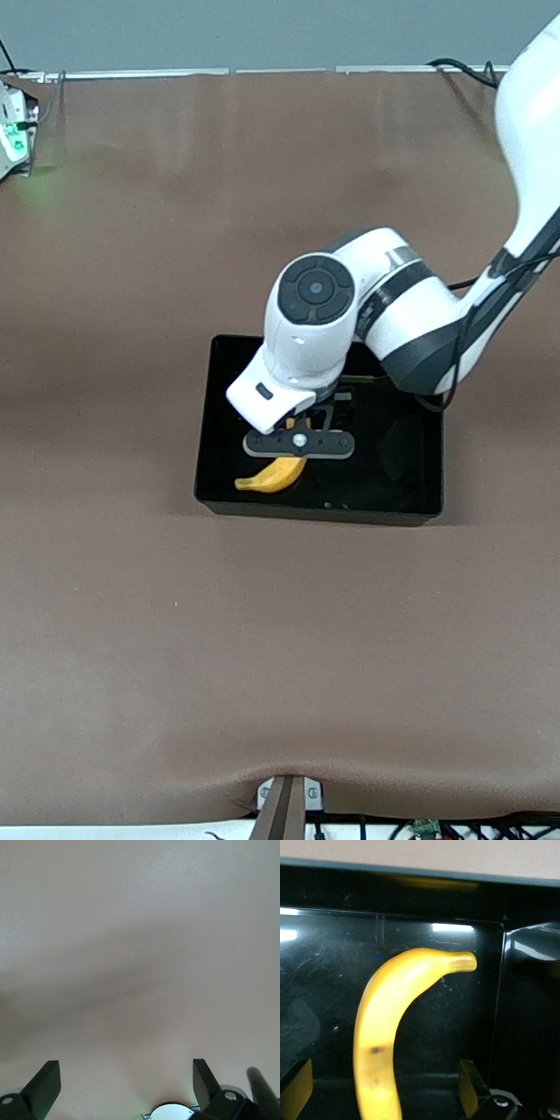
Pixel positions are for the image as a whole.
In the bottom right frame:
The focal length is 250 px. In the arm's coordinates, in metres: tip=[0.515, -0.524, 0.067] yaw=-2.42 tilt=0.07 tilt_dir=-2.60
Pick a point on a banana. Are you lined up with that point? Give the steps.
Banana: at (379, 1035)
Where the gripper would land: (384, 1055)
Offset right in the picture ≈ -0.004 m
Offset up in the picture ≈ 0.017 m
Picture right, in the arm's axes = (cos(yaw), sin(yaw)) = (cos(-2.42), sin(-2.42)) = (-0.751, -0.661)
Picture up, in the arm's axes = (-sin(yaw), cos(yaw)) = (0.661, -0.751)
Move = offset right × picture right + offset up × picture up = -0.004 × (-0.751, -0.661) + 0.017 × (0.661, -0.751) = (0.014, -0.010) m
Goal = tip + move = (0.515, -0.524) + (0.014, -0.010) = (0.529, -0.534) m
Length of the move = √(0.014² + (-0.010)²) = 0.017 m
Lined up (within 0.02 m)? 0.017 < 0.02, so yes
